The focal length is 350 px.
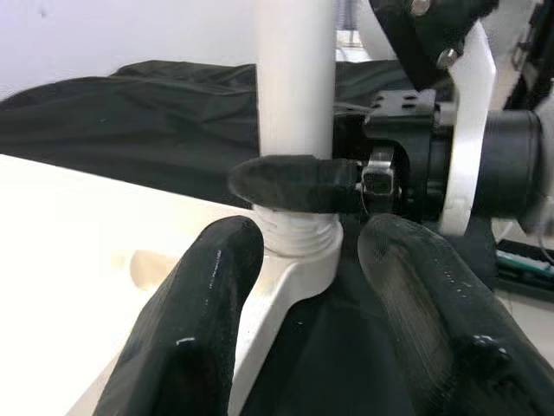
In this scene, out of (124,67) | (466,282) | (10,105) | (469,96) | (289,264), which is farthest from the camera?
(124,67)

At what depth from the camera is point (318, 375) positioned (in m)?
0.172

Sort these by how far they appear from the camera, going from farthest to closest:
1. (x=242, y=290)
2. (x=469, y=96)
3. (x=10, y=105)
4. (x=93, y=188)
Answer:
(x=10, y=105), (x=93, y=188), (x=469, y=96), (x=242, y=290)

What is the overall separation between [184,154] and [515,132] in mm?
296

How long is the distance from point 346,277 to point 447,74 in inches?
5.43

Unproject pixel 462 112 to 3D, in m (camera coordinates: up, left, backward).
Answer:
(0.033, -0.063, -0.121)

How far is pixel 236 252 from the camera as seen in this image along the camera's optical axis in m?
0.082

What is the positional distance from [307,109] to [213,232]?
8.7 centimetres

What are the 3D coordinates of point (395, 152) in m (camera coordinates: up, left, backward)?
(0.022, -0.045, -0.140)

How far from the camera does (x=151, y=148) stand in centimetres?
37.1

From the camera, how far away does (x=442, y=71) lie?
117mm

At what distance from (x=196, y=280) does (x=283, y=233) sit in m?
0.119

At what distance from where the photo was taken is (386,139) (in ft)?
0.468

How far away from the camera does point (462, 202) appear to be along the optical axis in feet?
0.433

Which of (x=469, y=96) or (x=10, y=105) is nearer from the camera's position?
(x=469, y=96)

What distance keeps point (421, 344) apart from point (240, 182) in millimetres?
117

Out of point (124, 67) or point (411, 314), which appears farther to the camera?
point (124, 67)

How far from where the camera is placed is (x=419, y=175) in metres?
0.136

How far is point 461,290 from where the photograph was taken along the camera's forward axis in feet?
0.201

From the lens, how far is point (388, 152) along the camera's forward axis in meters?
0.139

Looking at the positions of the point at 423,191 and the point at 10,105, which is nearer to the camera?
the point at 423,191

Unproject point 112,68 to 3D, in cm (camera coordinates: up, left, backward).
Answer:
(24.8, 30.4, -62.1)

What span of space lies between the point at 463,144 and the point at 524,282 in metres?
1.069
